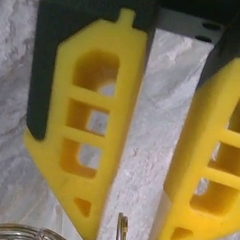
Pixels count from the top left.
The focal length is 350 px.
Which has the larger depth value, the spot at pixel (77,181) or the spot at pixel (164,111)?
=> The spot at pixel (164,111)
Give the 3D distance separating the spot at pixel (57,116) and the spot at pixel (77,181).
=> 1.9 cm
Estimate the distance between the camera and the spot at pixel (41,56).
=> 8.7 cm
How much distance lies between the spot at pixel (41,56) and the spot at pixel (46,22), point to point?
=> 0.8 cm
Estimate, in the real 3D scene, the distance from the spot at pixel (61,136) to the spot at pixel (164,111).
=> 27.0 cm
